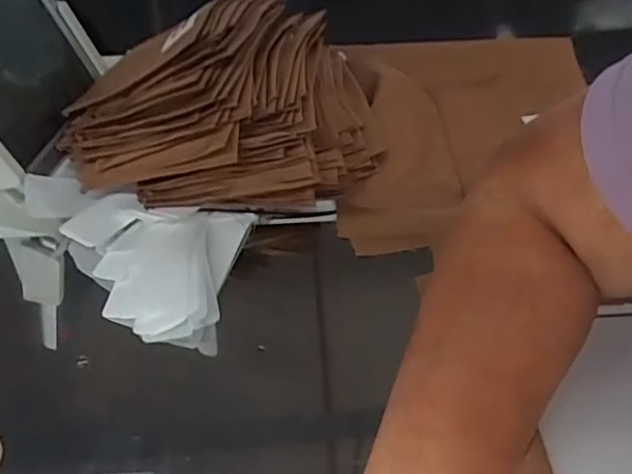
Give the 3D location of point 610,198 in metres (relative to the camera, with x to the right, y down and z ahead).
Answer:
(0.136, -0.018, 0.284)

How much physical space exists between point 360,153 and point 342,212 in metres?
0.056

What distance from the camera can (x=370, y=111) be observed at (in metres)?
0.569

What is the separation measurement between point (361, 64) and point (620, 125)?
41.0 centimetres

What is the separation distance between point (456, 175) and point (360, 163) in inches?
3.70

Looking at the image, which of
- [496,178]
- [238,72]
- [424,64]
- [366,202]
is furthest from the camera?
[424,64]

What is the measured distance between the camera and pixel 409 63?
26.82 inches

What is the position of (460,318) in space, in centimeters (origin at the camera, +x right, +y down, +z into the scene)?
(7.3, 4.1, 31.1)

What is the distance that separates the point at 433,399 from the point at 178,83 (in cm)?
30.7

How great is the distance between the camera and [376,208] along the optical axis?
537 mm

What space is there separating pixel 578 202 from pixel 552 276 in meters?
0.040

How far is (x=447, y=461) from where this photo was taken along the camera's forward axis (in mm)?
294

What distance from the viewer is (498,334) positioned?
0.308 meters

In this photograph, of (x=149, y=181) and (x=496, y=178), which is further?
(x=149, y=181)

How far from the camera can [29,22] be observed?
1.646ft

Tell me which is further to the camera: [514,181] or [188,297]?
[188,297]

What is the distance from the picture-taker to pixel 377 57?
672 millimetres

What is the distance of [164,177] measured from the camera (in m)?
0.481

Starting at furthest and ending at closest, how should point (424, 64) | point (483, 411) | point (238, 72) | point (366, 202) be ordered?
point (424, 64) > point (366, 202) > point (238, 72) > point (483, 411)

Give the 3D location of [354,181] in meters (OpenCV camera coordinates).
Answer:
(0.034, -0.050, 0.550)

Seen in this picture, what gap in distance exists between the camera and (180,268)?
446mm

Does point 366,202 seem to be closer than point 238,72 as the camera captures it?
No

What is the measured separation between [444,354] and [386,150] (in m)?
0.278
